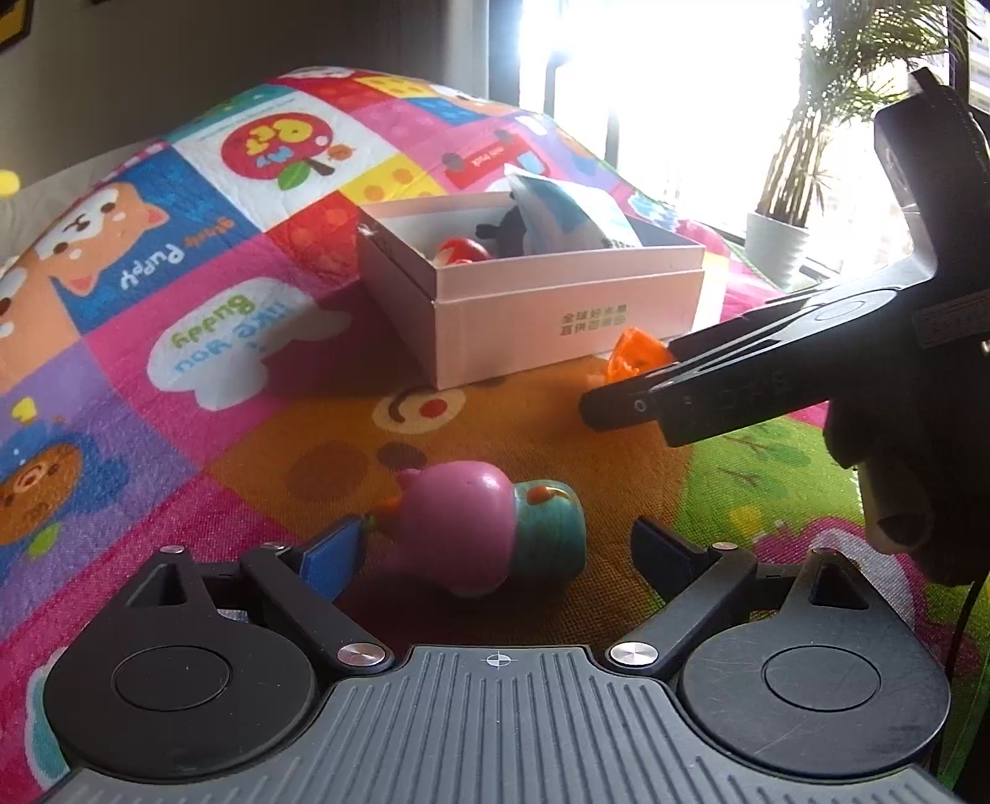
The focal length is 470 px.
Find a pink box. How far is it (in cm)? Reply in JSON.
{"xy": [472, 322], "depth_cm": 23.5}
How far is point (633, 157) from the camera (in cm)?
259.9
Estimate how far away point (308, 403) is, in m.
0.241
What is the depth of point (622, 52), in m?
2.187
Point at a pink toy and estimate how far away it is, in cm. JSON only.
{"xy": [465, 529], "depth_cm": 12.7}
